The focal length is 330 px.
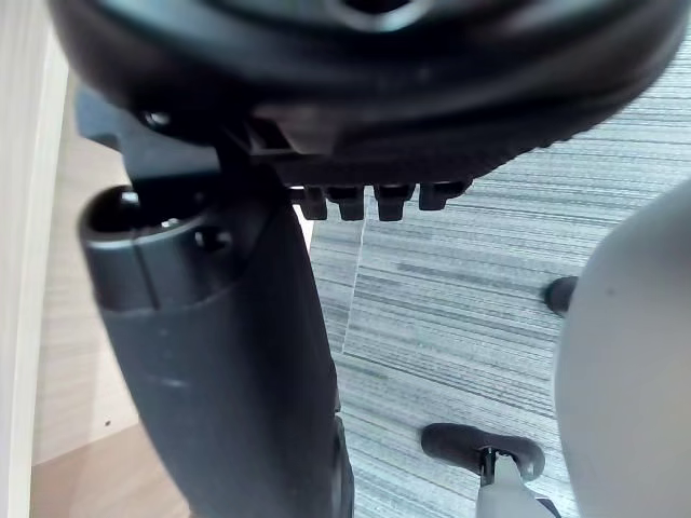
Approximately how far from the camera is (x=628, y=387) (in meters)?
0.150

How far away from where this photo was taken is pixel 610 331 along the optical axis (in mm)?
164

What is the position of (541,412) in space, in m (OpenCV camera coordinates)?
(0.302, 0.240, 0.522)

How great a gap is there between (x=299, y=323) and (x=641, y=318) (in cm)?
17.1

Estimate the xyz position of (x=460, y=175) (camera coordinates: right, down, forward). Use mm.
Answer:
(24, -20, 72)

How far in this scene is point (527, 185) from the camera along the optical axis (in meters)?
0.534

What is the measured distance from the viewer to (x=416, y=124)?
4.9 cm

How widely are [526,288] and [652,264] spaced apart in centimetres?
40.6

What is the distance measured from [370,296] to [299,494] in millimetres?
566

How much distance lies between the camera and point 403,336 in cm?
60.8

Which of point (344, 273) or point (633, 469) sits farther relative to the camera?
point (344, 273)

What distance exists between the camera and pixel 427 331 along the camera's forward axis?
59.2 cm

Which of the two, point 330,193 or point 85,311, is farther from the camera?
point 85,311

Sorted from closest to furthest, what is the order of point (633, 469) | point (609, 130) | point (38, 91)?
point (633, 469) < point (38, 91) < point (609, 130)

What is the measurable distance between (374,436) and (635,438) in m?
0.554

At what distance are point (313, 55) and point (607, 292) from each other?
196 mm

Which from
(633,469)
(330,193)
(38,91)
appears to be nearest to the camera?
(330,193)

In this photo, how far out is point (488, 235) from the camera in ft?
1.820

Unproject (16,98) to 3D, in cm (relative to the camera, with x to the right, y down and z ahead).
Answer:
(-28.8, -14.1, 27.0)

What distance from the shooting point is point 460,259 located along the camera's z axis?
571 mm

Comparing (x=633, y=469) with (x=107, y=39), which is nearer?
(x=107, y=39)

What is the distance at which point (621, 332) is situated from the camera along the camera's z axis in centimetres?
15.9

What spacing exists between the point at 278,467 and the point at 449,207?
22.28 inches
